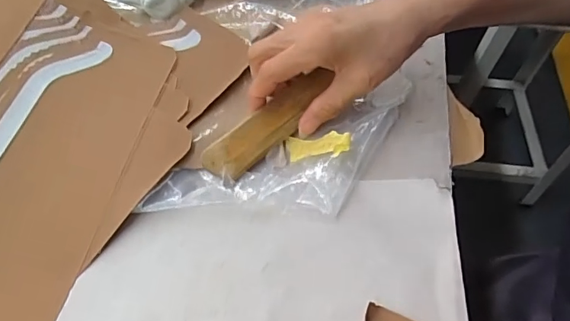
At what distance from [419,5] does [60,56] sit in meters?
0.283

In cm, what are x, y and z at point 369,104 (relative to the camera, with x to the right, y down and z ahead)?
(6.6, -4.4, 37.1)

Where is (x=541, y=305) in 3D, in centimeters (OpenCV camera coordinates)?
(19.9, 11.1, 38.6)

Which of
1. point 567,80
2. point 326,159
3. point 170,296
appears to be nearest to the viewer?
point 170,296

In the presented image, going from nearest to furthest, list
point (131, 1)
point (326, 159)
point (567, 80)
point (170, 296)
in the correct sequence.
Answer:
point (170, 296)
point (326, 159)
point (131, 1)
point (567, 80)

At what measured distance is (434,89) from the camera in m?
0.401

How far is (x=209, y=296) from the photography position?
295 millimetres

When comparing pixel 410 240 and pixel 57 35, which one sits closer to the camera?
pixel 410 240

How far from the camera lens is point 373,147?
348 millimetres

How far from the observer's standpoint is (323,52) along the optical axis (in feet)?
1.056

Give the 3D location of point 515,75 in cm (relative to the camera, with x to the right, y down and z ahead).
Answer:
(62.4, -23.3, 129.6)

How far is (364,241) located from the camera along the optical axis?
316mm

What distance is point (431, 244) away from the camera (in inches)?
12.11

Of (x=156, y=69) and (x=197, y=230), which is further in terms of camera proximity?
(x=156, y=69)

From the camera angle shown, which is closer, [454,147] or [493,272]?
[454,147]

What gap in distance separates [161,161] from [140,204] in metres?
0.038

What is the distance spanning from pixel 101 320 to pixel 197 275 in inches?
2.37

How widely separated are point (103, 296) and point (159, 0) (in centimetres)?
25.9

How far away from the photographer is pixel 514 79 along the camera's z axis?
130.3cm

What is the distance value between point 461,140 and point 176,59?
238 mm

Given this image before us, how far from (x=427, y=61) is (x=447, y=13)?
9.2 cm

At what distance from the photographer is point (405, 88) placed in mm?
382

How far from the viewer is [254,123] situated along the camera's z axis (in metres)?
0.351
